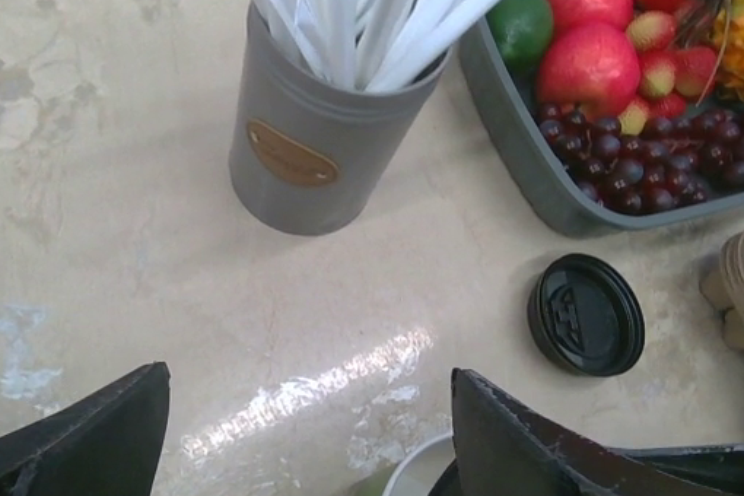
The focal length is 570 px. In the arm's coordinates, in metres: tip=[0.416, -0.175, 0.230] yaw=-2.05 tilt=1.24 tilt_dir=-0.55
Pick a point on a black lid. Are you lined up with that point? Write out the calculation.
Black lid: pixel (584, 310)
Where the gripper would land if lowered straight down: (249, 463)
Offset right in the image ≈ 0.237 m
Offset up in the image ≈ 0.111 m
Image right, in the arm's axes = (cos(yaw), sin(yaw)) = (cos(-2.05), sin(-2.05)) = (-0.461, -0.887)
Image up, in the arm's axes = (-sin(yaw), cos(yaw)) = (0.887, -0.461)
Move = offset right × image right + offset up × image up = 0.237 × (-0.461, -0.887) + 0.111 × (0.887, -0.461) = (-0.011, -0.261) m
Target = tip + move = (0.416, -0.175) + (-0.011, -0.261) = (0.405, -0.436) m
Length of the move = √((-0.011)² + (-0.261)²) = 0.261 m
Lined up (within 0.02 m)? 0.261 ≥ 0.02, so no
